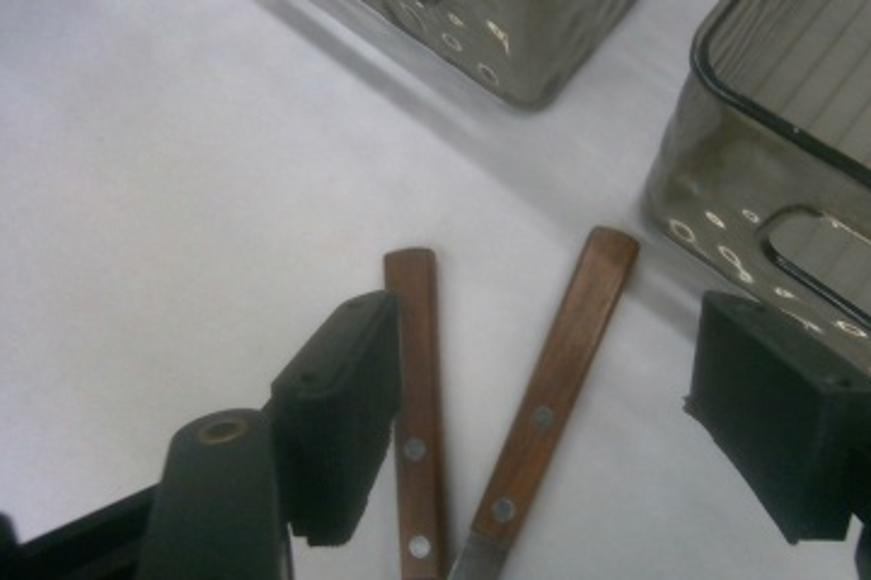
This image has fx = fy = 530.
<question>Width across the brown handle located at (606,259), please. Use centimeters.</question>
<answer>1.5 centimeters.</answer>
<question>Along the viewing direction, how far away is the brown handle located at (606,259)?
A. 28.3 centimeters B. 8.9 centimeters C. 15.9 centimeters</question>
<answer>C. 15.9 centimeters</answer>
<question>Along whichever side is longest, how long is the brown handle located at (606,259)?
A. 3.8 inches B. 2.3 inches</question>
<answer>A. 3.8 inches</answer>
